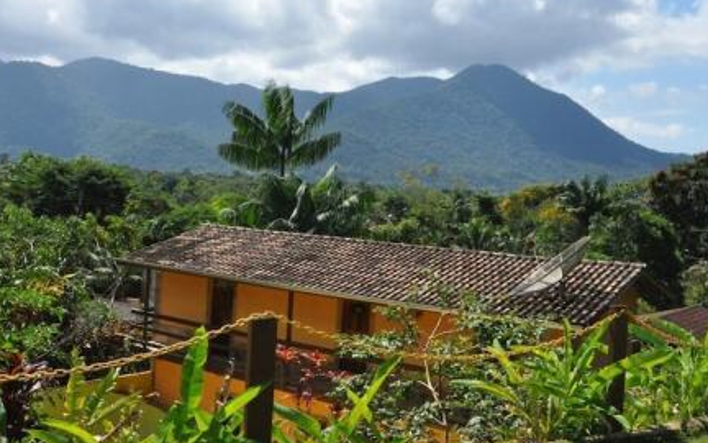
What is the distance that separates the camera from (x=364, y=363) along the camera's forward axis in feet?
51.0

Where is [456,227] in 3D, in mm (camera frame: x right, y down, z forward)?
(4284, 231, 36359)

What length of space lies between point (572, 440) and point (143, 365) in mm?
15464

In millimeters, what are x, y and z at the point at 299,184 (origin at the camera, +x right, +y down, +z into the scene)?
(-1553, -1043, 24284)

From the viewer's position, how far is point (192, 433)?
12.8 ft

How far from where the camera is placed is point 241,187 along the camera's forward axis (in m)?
65.5

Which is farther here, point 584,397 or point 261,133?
point 261,133

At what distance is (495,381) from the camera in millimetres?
6165

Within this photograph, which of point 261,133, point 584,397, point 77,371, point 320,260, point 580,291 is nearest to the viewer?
point 77,371

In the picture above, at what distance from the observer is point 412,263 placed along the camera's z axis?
52.8 feet

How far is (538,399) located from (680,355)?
1.52 m

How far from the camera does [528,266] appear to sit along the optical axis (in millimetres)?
15147

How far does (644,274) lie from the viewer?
16528mm

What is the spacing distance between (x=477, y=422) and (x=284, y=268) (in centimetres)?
1121

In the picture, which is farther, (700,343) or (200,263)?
(200,263)

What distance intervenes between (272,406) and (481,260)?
11.9 m

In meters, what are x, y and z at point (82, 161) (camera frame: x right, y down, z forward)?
(-13.78, -3.03, 43.30)

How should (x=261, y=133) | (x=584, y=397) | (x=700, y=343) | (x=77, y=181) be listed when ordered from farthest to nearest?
1. (x=77, y=181)
2. (x=261, y=133)
3. (x=700, y=343)
4. (x=584, y=397)

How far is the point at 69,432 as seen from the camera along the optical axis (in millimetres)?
3701

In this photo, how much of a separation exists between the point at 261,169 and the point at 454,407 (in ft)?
66.2

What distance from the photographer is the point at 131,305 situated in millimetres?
27273

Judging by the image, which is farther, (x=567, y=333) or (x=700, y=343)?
(x=700, y=343)

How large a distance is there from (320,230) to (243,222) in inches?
87.0
